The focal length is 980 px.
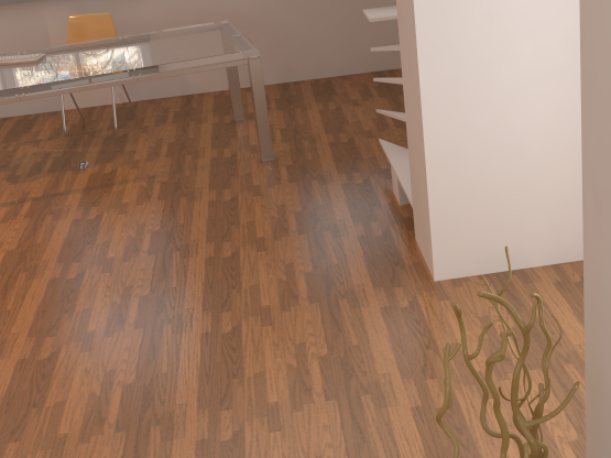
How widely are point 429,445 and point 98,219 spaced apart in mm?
2971

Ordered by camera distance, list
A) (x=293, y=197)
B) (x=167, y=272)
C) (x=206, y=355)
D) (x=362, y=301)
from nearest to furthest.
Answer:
(x=206, y=355) < (x=362, y=301) < (x=167, y=272) < (x=293, y=197)

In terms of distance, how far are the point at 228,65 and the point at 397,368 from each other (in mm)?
2833

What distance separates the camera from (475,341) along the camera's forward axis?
13.2ft

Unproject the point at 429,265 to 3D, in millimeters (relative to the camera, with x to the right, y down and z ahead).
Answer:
(594, 175, 4647)

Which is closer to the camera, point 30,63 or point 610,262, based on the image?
point 610,262

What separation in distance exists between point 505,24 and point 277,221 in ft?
6.13

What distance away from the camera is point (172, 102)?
7986 mm

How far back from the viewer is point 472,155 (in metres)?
4.34

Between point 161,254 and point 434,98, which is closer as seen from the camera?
point 434,98

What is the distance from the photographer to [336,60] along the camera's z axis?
8.14m

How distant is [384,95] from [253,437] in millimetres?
4360

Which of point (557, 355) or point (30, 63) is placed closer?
point (557, 355)

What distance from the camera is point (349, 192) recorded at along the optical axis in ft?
18.8

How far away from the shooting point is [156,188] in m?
6.16

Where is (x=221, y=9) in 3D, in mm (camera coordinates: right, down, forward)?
(-681, -1788, 7905)

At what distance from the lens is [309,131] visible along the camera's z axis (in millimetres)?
6879

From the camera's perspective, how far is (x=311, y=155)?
6.40 m

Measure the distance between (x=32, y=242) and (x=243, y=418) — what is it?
7.68ft

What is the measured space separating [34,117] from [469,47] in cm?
486

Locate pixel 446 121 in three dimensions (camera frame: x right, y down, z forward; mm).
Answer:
(623, -474, 4269)

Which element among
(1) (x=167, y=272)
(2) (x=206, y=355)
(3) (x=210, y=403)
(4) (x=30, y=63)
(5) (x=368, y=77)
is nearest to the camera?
(3) (x=210, y=403)

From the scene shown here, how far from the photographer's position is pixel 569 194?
14.6 feet
